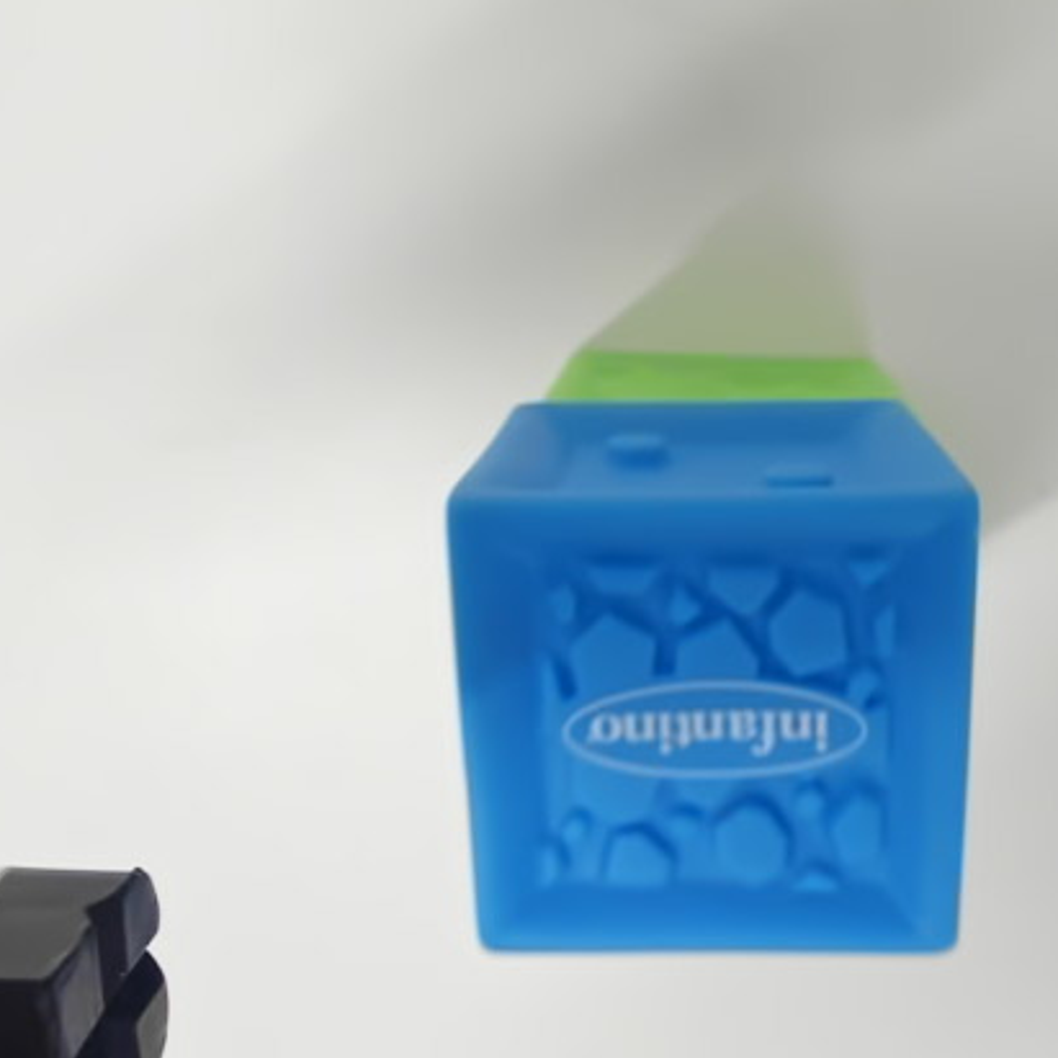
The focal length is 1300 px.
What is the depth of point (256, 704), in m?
0.252
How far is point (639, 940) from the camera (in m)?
0.147
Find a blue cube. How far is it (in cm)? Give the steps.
Pixel: (716, 601)
Opposite edges: (459, 675), (969, 675)
Size in pixels = 969 - 459 = 510 px
Actual size ~ 5.4 cm
Depth = focal length * actual size / size in pixels = 1300 * 5.4 / 510 = 13.8 cm
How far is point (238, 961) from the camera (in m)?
0.270
